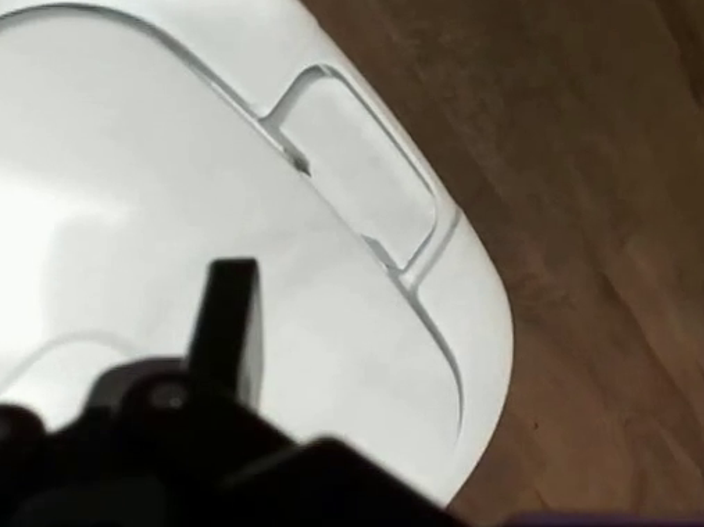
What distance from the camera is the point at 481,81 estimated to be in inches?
44.18

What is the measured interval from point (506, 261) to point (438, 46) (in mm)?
282

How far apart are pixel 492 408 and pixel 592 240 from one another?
35.09 inches

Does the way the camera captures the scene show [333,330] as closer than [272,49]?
No

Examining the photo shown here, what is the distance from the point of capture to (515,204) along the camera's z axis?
1.197 metres

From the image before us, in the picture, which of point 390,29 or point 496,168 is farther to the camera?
point 496,168

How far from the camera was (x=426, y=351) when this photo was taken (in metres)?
0.397

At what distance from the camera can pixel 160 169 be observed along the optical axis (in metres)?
0.319

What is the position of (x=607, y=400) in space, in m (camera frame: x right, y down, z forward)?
(0.345, 0.183, 1.390)

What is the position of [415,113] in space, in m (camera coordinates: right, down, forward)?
(0.069, -0.163, 1.091)

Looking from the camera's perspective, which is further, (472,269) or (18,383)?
(472,269)

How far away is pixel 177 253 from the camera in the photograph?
330 mm

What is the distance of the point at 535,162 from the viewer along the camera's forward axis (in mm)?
1195

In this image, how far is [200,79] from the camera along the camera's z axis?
0.319 metres

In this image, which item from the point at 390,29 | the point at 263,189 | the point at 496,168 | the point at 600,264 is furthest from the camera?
the point at 600,264

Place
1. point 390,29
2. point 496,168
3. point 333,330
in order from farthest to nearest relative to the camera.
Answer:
1. point 496,168
2. point 390,29
3. point 333,330

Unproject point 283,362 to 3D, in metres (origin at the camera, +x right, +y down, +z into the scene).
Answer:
(-0.024, 0.035, 0.364)

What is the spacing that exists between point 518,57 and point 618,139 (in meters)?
0.197

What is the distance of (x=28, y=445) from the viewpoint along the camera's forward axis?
107mm

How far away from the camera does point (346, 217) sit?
36.7 cm

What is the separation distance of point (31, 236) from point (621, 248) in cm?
110.1

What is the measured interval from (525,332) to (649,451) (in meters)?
0.346

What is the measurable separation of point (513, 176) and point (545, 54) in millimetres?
145
